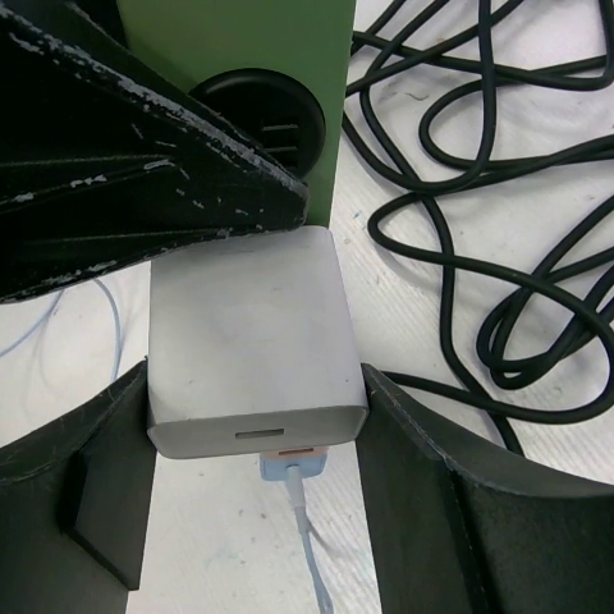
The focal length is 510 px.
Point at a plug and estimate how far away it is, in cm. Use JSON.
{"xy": [253, 320], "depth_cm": 12.9}
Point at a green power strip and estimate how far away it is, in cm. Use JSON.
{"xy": [228, 51], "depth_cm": 10.0}
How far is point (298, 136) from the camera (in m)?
0.115
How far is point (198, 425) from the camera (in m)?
0.120
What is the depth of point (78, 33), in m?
0.080
